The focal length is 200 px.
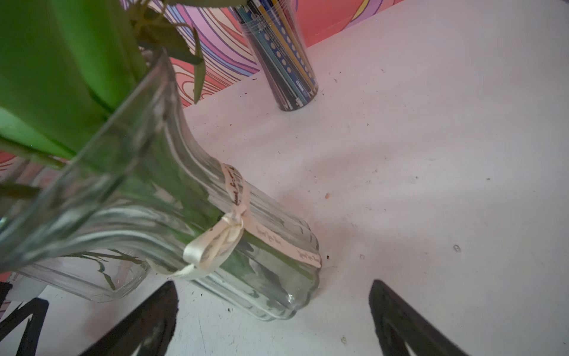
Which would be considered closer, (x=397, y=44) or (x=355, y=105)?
(x=355, y=105)

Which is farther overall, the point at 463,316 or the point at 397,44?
the point at 397,44

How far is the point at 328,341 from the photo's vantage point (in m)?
0.182

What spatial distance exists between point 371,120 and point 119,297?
477 mm

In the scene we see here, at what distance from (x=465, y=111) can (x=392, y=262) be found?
187 mm

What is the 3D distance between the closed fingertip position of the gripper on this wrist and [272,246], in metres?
0.046

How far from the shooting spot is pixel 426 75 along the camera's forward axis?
0.280 meters

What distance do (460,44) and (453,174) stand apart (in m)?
0.204

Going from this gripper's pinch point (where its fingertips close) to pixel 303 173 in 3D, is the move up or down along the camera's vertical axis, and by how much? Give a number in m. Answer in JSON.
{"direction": "up", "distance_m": 0.056}

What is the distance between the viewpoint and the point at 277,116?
15.25 inches

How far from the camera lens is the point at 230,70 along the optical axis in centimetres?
57.3

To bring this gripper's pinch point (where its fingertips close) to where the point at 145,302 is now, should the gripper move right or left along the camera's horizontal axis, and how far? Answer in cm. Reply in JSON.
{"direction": "left", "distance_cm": 5.2}

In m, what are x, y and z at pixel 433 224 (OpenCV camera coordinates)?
(0.152, 0.042, 0.190)

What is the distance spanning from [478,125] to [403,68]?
0.138 meters

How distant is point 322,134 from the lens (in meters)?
0.310

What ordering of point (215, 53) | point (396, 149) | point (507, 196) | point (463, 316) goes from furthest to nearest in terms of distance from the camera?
point (215, 53)
point (396, 149)
point (507, 196)
point (463, 316)

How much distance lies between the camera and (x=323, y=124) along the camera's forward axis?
32.0cm

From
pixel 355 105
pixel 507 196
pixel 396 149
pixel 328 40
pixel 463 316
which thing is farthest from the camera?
pixel 328 40

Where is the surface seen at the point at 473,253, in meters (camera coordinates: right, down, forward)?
(0.168, 0.060, 0.168)

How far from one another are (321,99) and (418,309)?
300 millimetres

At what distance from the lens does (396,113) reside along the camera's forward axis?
269 mm

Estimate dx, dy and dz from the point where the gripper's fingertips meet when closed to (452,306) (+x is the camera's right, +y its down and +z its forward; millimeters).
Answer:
(141, 45, 63)

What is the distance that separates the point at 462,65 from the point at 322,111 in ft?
0.608

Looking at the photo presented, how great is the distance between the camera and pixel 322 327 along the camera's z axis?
0.189 m

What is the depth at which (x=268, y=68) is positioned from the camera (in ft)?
1.055

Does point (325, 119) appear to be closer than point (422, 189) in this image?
No

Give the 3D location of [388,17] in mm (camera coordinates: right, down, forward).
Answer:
(223, -291, 388)
